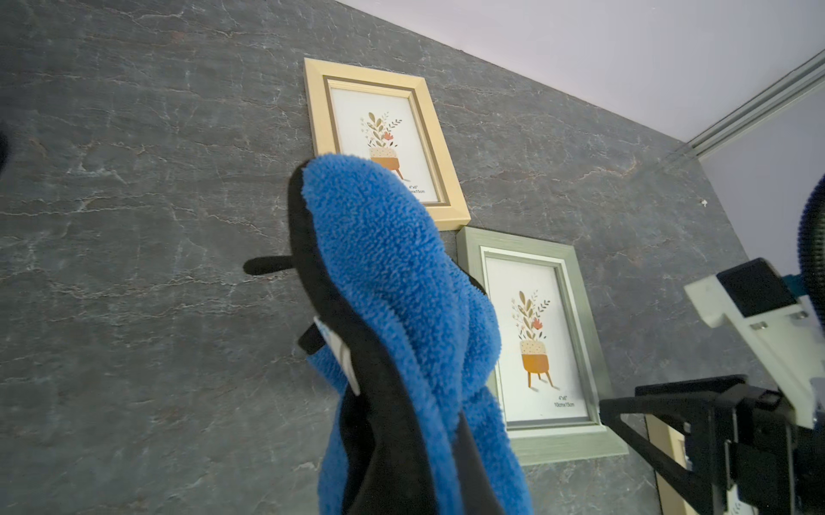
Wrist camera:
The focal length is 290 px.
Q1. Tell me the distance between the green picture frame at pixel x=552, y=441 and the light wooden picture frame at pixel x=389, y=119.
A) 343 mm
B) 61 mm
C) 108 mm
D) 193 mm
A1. A

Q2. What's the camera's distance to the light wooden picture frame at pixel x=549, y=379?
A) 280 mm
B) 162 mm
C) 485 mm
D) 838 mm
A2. A

